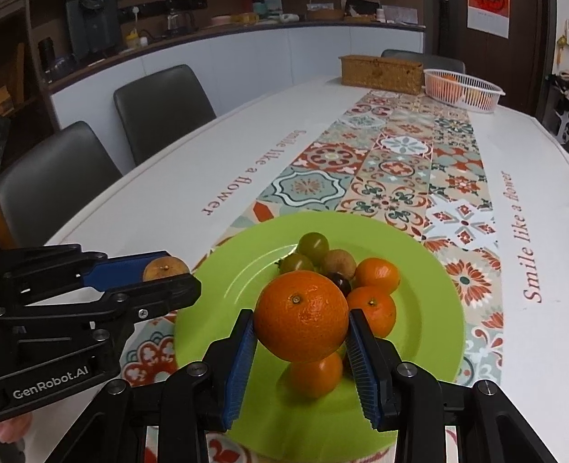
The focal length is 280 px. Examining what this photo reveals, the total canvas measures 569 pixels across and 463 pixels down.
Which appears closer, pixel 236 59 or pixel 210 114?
pixel 210 114

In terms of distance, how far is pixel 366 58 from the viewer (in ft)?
2.438

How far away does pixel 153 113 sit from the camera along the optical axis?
86.5 cm

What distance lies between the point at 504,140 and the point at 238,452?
0.691 meters

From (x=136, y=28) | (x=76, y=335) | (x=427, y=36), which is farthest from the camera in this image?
(x=427, y=36)

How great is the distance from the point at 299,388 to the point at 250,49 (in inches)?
63.58

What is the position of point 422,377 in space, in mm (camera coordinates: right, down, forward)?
(41, 44, 68)

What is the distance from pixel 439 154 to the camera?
1.309 ft

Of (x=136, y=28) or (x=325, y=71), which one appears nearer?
(x=136, y=28)

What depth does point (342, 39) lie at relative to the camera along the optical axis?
4.804ft

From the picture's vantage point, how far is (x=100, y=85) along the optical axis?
71.5 centimetres

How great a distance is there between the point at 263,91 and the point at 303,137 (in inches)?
49.16

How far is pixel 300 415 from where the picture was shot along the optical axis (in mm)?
146

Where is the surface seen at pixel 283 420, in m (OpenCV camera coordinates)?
(-0.002, 0.114, 0.143)

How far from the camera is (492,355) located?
0.519 ft

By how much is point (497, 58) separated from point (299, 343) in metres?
2.354

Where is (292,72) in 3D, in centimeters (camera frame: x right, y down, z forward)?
(3.9, -110.3, 173.3)

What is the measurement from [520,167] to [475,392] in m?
0.507

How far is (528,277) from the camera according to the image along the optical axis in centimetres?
20.3

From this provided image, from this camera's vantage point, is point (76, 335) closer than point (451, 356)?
Yes

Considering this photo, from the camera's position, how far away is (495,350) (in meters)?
0.161

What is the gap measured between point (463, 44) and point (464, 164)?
1912 mm

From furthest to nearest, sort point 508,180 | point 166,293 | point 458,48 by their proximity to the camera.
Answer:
1. point 458,48
2. point 508,180
3. point 166,293
